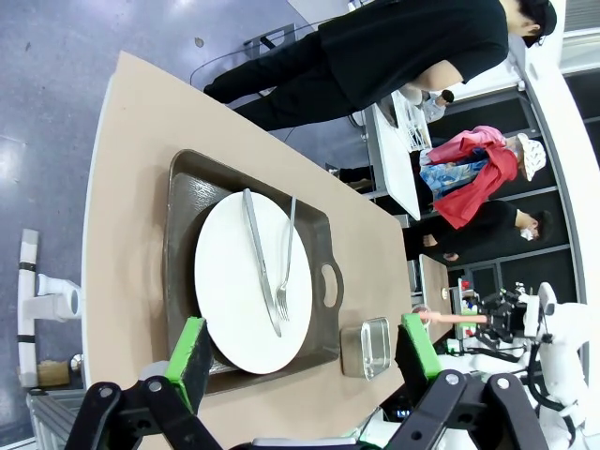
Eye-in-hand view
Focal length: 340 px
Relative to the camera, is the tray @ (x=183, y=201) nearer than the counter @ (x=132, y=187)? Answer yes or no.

no

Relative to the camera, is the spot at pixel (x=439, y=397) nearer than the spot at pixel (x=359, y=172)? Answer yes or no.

yes

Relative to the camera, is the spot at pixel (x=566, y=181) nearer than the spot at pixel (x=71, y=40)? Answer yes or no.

no

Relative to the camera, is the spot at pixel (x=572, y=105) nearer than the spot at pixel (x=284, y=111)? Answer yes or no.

no

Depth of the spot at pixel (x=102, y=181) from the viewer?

around 12.3 inches

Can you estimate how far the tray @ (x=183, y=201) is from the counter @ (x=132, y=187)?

around 2.9 inches

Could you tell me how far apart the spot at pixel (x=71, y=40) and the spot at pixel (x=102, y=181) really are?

around 52.0 inches

